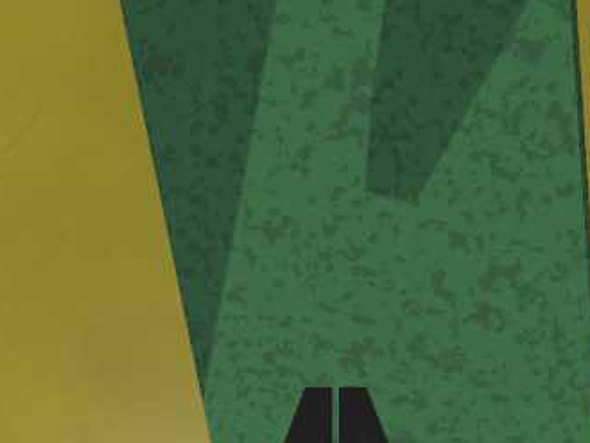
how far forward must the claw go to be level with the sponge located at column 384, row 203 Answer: Something like 2.3 cm.
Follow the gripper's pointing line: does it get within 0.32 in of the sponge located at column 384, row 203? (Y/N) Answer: N.
